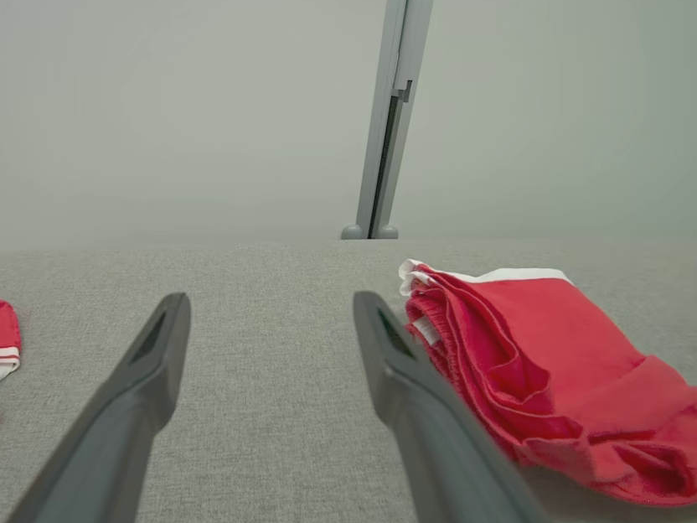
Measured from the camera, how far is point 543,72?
0.762 meters

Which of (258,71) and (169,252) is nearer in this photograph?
(169,252)

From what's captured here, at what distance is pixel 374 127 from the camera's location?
75.4cm

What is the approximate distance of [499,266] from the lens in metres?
0.452

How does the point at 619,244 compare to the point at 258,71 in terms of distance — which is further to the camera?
the point at 258,71

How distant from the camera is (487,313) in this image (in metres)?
0.236

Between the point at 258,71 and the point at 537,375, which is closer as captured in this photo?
the point at 537,375

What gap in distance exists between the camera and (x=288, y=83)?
0.680 m

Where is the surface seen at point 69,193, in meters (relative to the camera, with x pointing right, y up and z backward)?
(-0.502, 0.126, -0.678)

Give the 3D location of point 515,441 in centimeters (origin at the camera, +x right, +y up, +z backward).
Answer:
(7.3, -8.0, -19.1)

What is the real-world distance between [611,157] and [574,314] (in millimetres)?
729

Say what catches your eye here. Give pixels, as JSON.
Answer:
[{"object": "garment", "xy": [549, 374]}]

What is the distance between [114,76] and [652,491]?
0.766 metres

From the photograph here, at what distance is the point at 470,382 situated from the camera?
21.6 centimetres

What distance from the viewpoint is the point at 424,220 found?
0.867 m

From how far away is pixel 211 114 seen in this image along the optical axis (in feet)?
2.211

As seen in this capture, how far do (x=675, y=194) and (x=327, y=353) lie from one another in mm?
974

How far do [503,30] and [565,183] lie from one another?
331 mm
